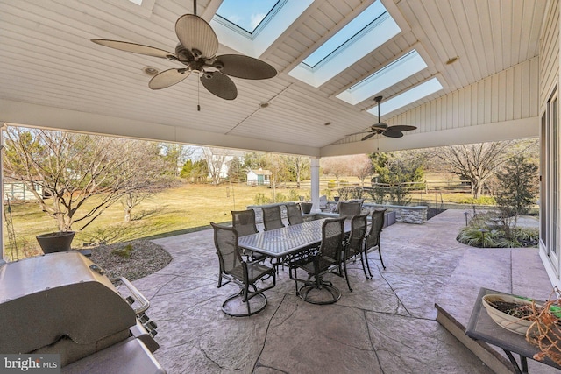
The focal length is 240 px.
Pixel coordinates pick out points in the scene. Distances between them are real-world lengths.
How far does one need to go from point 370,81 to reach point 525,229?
496 cm

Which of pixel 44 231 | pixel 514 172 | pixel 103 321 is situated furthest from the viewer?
pixel 514 172

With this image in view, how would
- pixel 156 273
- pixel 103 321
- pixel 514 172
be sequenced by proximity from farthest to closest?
pixel 514 172 > pixel 156 273 > pixel 103 321

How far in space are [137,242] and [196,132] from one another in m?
3.00

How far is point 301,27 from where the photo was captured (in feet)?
10.1

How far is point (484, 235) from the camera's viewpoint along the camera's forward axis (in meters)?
5.11

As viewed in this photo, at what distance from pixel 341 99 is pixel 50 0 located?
15.4 ft

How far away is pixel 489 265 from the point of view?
3.58 metres

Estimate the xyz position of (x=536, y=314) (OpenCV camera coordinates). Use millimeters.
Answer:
(1231, 613, 1145)

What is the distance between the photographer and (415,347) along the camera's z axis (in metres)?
2.12

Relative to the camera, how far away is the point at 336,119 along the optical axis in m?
6.46

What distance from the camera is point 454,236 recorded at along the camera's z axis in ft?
19.1

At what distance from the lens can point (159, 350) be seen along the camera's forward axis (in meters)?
2.16

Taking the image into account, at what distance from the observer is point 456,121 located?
6.05 m

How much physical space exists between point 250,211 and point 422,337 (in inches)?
104

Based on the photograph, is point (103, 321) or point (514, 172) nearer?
point (103, 321)

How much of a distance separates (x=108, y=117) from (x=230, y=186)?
189 inches

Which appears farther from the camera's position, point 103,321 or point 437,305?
point 437,305

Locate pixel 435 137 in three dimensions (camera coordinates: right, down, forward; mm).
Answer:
(4158, -1319, 6383)

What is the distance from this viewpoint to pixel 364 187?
31.8 feet

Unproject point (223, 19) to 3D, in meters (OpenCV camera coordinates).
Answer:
(-0.73, -2.13, 3.02)

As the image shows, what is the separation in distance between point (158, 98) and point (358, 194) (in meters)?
7.99

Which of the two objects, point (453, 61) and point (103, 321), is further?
point (453, 61)
